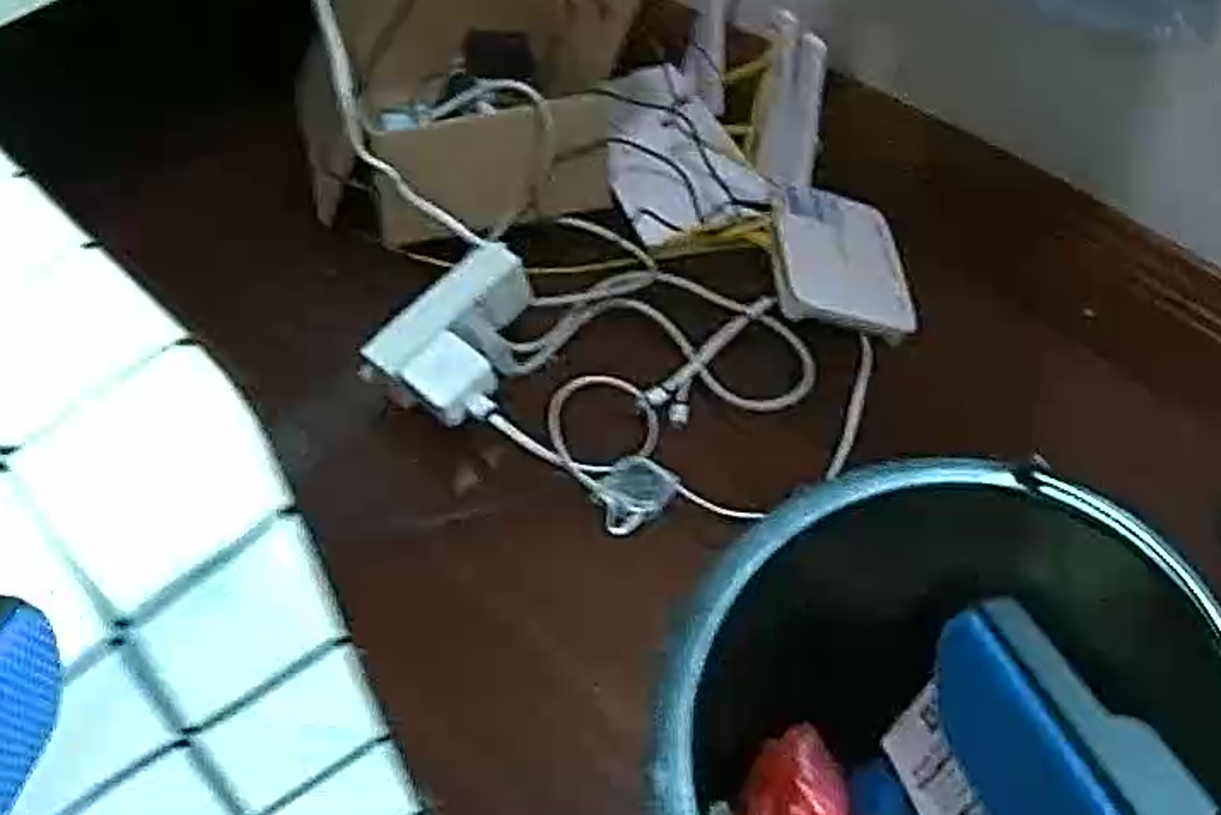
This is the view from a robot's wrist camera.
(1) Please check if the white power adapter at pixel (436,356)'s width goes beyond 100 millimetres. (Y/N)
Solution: N
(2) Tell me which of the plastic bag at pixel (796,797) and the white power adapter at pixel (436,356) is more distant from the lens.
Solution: the white power adapter
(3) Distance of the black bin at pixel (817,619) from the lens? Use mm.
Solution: 425 millimetres
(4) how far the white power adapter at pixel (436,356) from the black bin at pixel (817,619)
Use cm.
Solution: 35.3 centimetres
